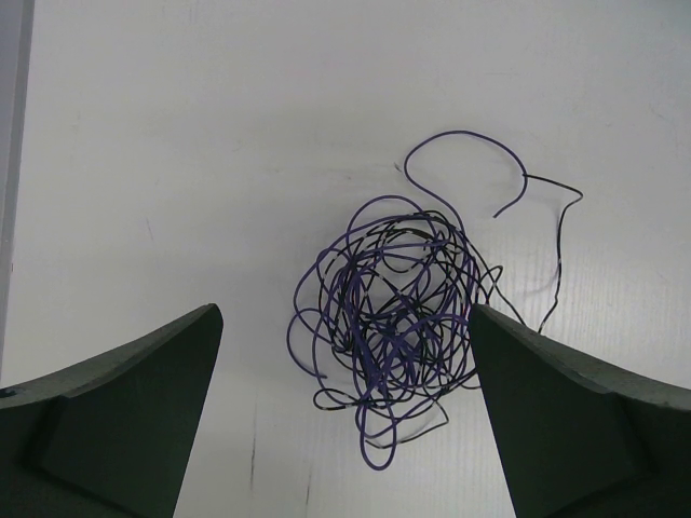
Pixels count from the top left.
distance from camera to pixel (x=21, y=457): 0.060 m
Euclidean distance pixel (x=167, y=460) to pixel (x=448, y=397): 0.204 m
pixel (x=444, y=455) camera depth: 0.274 m
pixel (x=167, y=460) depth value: 0.108 m
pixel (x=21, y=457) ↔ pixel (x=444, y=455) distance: 0.259 m
